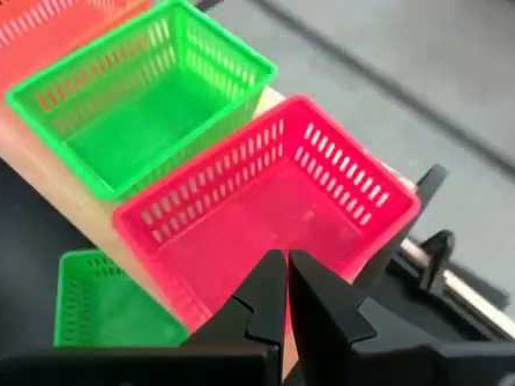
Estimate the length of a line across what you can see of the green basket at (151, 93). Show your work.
Actual size ≈ 14.2 cm
Edges: (56, 152), (237, 39)
Size in the image = √((237 - 56)² + (152 - 39)²) = 213 px
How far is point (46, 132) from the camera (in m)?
0.232
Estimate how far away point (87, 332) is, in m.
0.356
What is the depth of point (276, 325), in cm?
6.6
